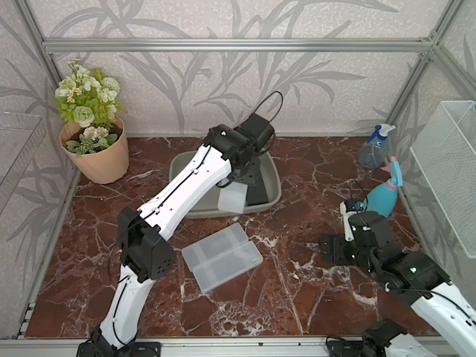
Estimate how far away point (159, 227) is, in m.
0.513
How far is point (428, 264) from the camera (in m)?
0.525
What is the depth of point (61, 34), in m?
0.954
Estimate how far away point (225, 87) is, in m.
1.114
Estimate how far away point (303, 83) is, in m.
1.104
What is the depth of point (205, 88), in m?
1.115
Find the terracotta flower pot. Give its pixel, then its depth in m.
(110, 162), 0.959 m
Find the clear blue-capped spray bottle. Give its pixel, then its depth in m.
(372, 154), 1.164 m
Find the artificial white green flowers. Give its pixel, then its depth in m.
(87, 101), 0.924 m
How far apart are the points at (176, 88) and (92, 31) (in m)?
0.314
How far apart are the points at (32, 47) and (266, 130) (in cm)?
76.7
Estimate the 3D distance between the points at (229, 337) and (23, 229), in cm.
65.4
